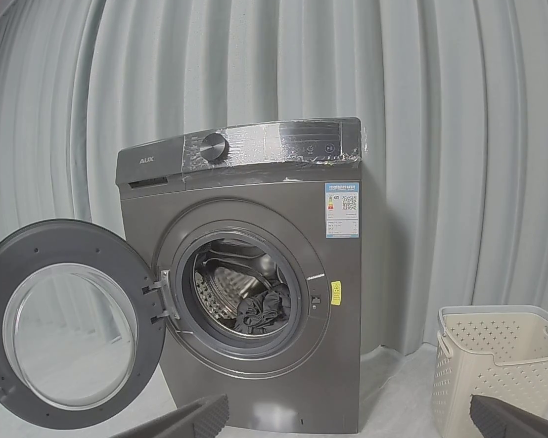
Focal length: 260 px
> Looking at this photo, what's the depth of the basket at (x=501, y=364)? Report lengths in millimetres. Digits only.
365
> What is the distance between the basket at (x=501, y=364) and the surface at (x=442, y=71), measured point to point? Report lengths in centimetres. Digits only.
101.0
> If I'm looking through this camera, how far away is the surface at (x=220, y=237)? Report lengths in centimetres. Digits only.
57.5
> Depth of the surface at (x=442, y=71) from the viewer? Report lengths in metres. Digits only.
0.787
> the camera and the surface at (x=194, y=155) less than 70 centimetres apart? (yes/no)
Yes
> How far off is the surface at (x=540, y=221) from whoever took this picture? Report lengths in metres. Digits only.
0.678
